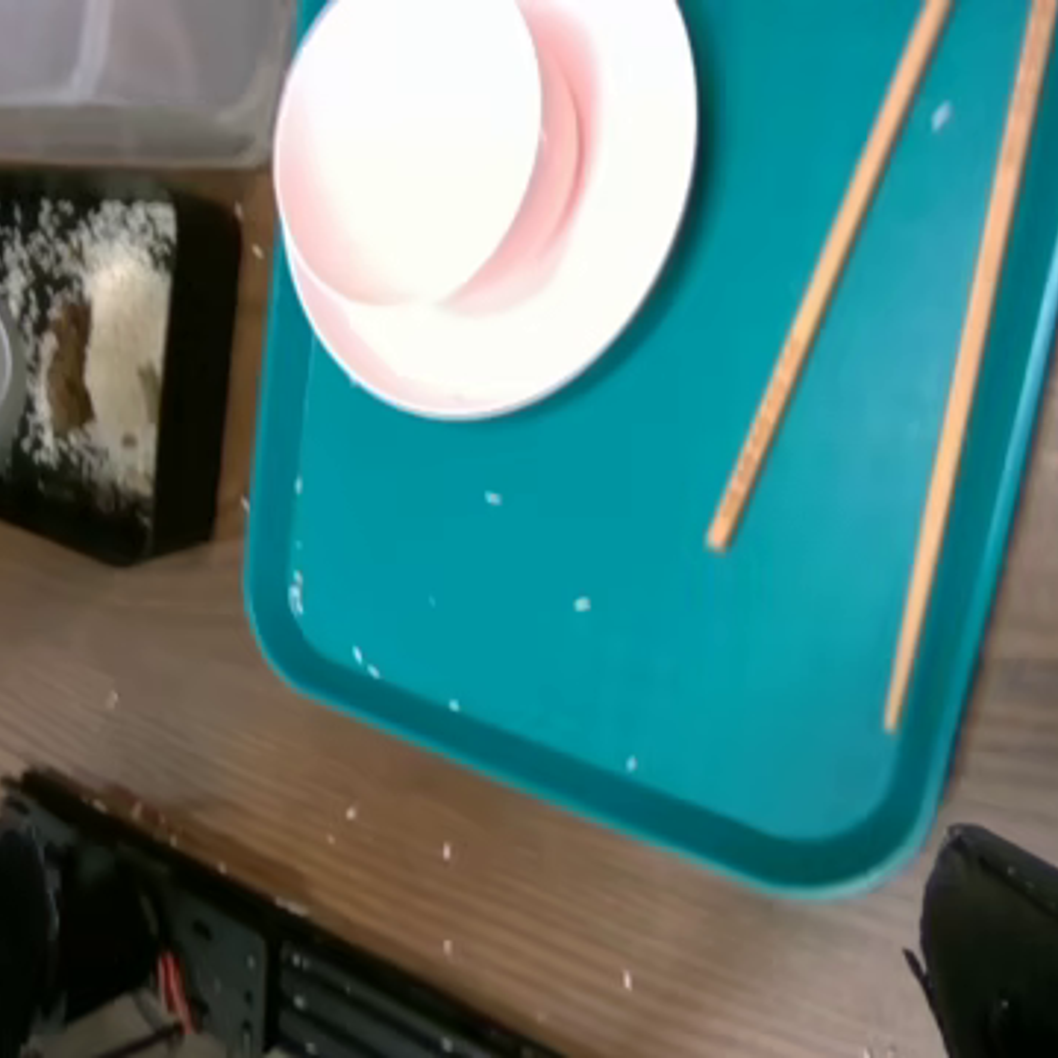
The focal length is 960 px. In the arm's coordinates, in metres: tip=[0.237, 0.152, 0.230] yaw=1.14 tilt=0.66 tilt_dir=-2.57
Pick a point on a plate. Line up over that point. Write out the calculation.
Plate: pixel (462, 362)
Going straight down, the gripper lands at: (909, 585)
Error right in the picture ≈ -0.163 m
Error up in the picture ≈ 0.072 m
Picture right, in the arm's axes = (cos(yaw), sin(yaw)) = (cos(1.14), sin(1.14)) = (0.418, 0.909)
Picture up, in the arm's axes = (-sin(yaw), cos(yaw)) = (-0.909, 0.418)
Move = error right · picture right + error up · picture up = -0.163 · (0.418, 0.909) + 0.072 · (-0.909, 0.418) = (-0.134, -0.118) m
New position = tip + move = (0.237, 0.152) + (-0.134, -0.118) = (0.103, 0.034) m
Distance to move = √((-0.134)² + (-0.118)²) = 0.179 m
Lined up already (within 0.02 m)? 0.179 ≥ 0.02, so no
